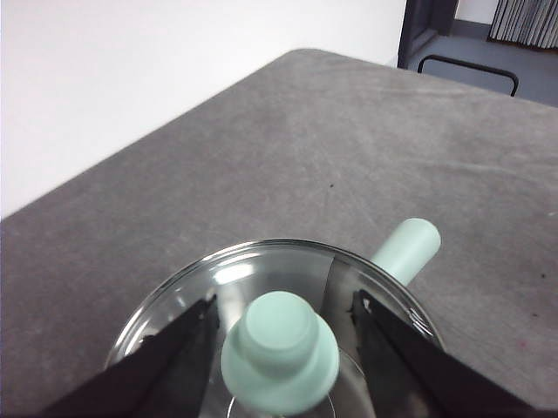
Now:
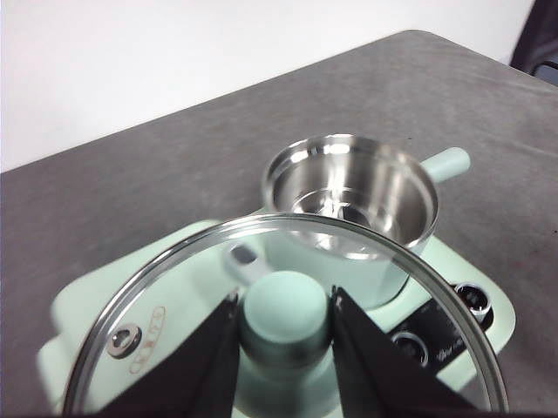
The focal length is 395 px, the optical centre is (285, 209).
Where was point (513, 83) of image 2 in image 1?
[423, 90]
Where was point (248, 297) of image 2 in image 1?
moved
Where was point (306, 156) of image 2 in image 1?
hidden
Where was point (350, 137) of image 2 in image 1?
[254, 250]
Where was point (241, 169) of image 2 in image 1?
[109, 295]
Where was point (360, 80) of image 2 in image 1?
[252, 121]
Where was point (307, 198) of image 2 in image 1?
hidden
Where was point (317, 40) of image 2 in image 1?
[188, 81]
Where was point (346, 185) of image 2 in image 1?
hidden
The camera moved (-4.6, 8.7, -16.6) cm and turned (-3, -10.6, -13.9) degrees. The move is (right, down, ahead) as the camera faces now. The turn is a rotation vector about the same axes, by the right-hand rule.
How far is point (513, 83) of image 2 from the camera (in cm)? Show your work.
Same point in image 1: (423, 90)
Lens distortion: small
Without the rotation = (423, 90) rotated by (3, 10.6, 13.9) degrees = (545, 105)
Shift in x = 545 - 513 = 32 px
Pixels from centre = 545 - 285 = 260 px
Depth = (focal length * move right - pixels from centre * move ahead) / shift = (395 * (-4.6) - 260 * (-16.6)) / 32 = (-1817 - (-4316)) / 32 = 2499 / 32 = 78.1 cm
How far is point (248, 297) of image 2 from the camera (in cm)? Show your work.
Same point in image 1: it moved, so can't triangulate
Depth by eye ≈ 12.0 cm
